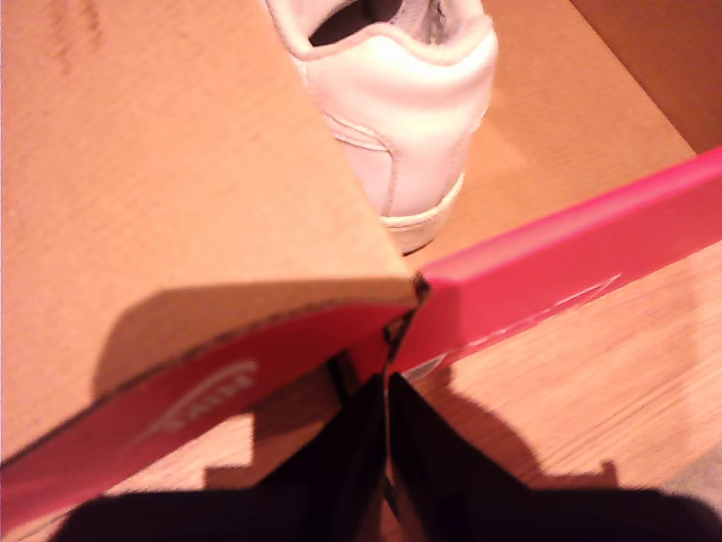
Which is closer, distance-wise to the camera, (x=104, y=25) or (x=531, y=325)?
(x=104, y=25)

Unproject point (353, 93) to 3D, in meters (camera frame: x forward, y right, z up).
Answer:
(0.149, -0.006, 0.055)

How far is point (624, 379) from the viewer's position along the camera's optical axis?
21.0cm

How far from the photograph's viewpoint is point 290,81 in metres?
0.111

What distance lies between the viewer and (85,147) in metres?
0.125

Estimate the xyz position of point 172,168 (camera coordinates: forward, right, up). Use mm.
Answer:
(114, -45, 25)

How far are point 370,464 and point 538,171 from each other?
18.8cm

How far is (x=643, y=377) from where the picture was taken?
0.211 metres

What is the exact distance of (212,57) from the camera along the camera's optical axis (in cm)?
11.8

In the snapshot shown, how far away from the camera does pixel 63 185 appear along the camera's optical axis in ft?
0.405

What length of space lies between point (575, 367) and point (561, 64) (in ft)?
0.539

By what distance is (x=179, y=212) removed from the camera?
0.111 meters

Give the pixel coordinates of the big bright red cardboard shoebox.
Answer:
(587, 247)

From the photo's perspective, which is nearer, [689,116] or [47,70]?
[47,70]

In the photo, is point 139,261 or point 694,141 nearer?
point 139,261

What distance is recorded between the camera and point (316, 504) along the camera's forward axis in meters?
0.060

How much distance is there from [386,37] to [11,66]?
0.104 metres

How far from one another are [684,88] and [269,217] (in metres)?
0.242
